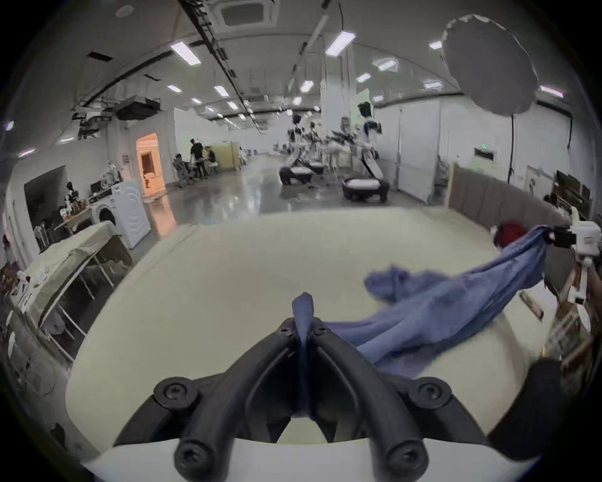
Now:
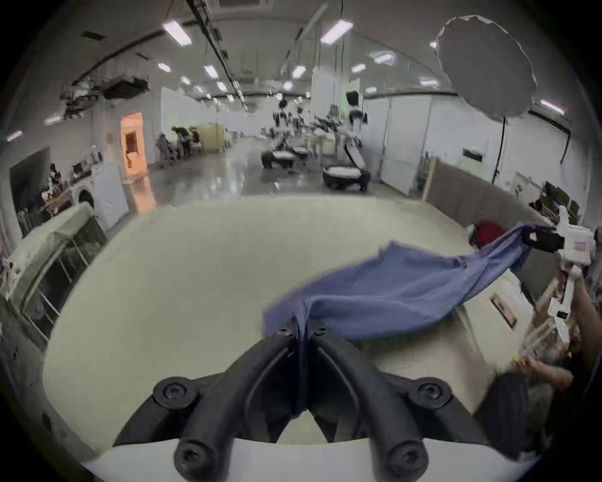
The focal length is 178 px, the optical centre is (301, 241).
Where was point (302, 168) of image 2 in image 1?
[320, 182]
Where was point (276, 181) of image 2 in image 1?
[296, 197]
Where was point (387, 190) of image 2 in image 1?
[406, 199]
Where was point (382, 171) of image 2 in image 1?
[399, 179]
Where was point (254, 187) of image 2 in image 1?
[273, 203]
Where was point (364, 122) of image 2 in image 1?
[379, 133]
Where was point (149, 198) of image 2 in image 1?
[169, 216]
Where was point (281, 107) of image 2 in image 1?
[295, 123]
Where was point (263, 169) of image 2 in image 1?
[282, 186]
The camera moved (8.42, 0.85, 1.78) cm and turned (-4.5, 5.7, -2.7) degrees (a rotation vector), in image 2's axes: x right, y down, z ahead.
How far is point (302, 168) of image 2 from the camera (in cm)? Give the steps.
Match in image 1: (320, 182)
Lens distortion: small
Without the rotation = (320, 182) rotated by (4.5, -5.7, 2.7) degrees = (306, 167)
Parallax in x = 306 - 302 = 4 px, too small to triangulate
Estimated depth: about 375.3 cm
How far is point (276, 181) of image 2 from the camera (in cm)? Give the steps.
Match in image 1: (296, 197)
Lens distortion: small
Without the rotation = (296, 197) rotated by (4.5, -5.7, 2.7) degrees = (280, 181)
Parallax in x = 280 - 276 = 4 px, too small to triangulate
Estimated depth: about 291.3 cm
